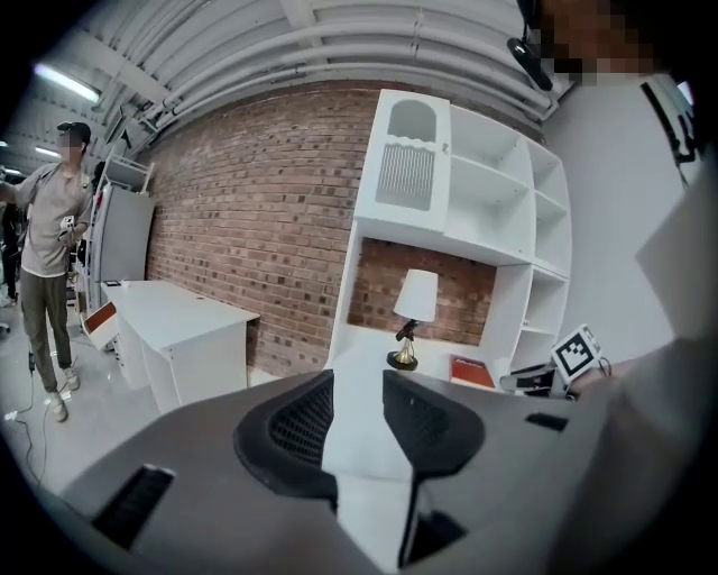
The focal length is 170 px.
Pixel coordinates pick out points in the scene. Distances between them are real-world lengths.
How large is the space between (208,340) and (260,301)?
0.39 meters

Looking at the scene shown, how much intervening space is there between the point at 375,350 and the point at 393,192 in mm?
641

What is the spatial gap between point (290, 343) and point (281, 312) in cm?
18.6

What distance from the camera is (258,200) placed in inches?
35.40

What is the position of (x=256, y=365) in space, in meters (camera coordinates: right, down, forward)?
(-0.675, 0.532, 0.962)

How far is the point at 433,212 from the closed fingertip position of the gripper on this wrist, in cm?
53.8

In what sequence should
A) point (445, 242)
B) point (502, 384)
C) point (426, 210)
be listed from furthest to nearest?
point (445, 242)
point (426, 210)
point (502, 384)

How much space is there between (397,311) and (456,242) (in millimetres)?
331

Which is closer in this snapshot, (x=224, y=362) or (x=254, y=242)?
(x=224, y=362)

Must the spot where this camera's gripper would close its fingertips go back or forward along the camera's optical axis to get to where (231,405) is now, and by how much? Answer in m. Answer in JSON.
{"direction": "back", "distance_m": 0.059}

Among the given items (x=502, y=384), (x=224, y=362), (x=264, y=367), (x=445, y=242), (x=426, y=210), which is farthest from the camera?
(x=264, y=367)

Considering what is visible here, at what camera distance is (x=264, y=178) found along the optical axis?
889 mm

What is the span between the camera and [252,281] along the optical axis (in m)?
0.93

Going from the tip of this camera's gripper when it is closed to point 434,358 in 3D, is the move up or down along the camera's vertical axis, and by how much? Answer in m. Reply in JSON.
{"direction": "down", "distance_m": 0.299}

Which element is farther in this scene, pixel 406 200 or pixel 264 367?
pixel 264 367

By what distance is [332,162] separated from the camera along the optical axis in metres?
0.84

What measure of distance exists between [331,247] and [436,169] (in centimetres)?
59.7

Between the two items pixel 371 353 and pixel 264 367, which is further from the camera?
pixel 264 367

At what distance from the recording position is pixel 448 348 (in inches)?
29.95

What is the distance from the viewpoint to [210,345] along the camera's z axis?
59.3 centimetres

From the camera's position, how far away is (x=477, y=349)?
74.1cm

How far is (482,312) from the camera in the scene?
0.81 m

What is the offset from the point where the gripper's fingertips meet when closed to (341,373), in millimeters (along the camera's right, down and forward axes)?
(-64, 237, 409)

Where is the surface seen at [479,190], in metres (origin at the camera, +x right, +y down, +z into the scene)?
(0.566, -0.444, 0.636)

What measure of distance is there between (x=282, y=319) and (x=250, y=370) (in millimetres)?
460

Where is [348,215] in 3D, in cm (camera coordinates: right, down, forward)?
(-5.4, -36.8, 85.1)

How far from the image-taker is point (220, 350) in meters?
0.66
